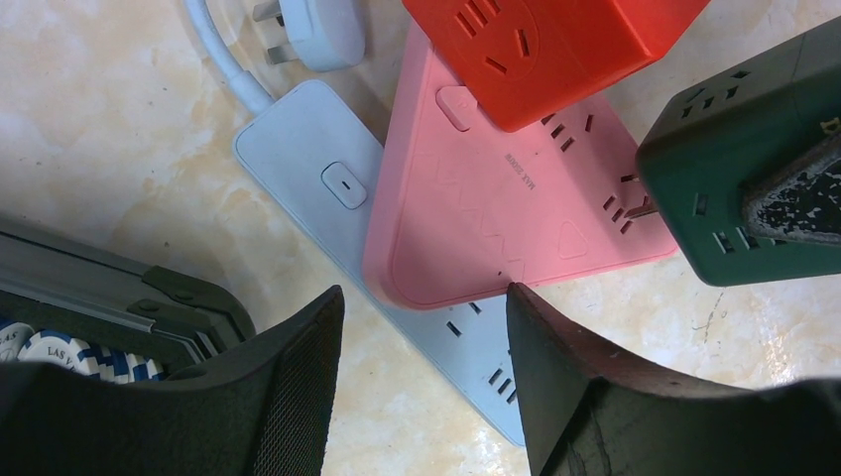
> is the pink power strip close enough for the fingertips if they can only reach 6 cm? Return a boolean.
True
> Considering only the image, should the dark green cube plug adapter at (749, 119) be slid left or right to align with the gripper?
Left
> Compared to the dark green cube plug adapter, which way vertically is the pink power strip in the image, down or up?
Down
